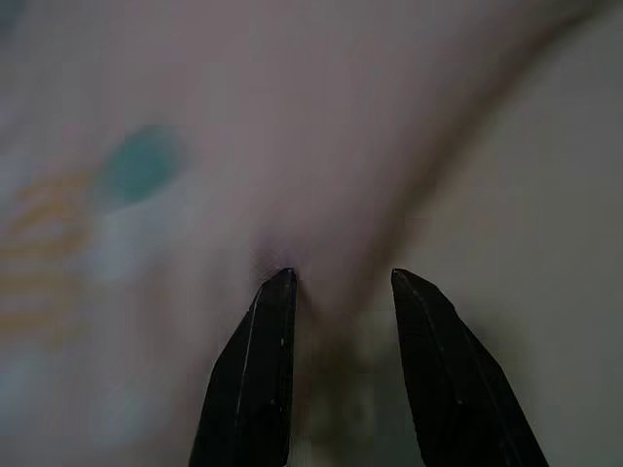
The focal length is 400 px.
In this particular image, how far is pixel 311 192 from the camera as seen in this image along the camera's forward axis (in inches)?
4.79

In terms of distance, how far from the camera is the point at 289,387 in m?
0.08

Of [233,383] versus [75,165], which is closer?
[233,383]

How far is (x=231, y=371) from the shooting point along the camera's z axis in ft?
0.25

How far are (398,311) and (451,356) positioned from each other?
27 mm

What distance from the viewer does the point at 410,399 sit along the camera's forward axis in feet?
0.29

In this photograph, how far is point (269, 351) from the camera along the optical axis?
0.08 meters

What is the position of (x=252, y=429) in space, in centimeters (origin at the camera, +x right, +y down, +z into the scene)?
(-1.0, 3.4, 6.7)

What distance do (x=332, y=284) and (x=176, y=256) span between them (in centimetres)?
4.8

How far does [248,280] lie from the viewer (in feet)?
0.39

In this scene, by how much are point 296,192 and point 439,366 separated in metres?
0.07

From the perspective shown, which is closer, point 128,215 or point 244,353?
point 244,353

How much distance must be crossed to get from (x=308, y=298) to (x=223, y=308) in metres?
0.03

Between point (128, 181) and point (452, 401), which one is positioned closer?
point (452, 401)

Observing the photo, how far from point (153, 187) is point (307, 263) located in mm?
55

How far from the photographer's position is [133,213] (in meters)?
0.13

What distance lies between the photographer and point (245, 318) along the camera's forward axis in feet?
0.29

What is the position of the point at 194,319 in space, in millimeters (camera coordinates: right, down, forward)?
(-34, 27, 116)

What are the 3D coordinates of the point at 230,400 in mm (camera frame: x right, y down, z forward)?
(-14, 31, 70)

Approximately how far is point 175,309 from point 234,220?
0.104 feet

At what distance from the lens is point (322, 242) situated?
0.12 meters
